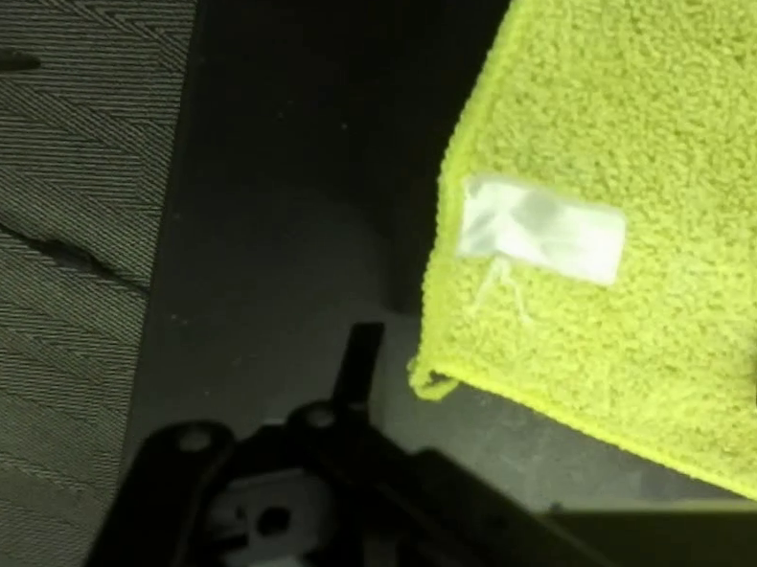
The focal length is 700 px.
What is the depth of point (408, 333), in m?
0.18
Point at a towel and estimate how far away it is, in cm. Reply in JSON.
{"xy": [737, 142], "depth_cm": 15.3}
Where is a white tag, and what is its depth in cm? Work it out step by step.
Pixel: (541, 230)
Edge pixels: (462, 212), (623, 244)
Span in pixels = sqrt((623 - 462)^2 + (244 - 212)^2) = 164 px
Actual span ≈ 3.8 cm
Distance = focal length * actual span / span in pixels = 700 * 3.8 / 164 = 16.2 cm
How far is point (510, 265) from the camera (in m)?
0.17
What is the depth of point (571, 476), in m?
0.18
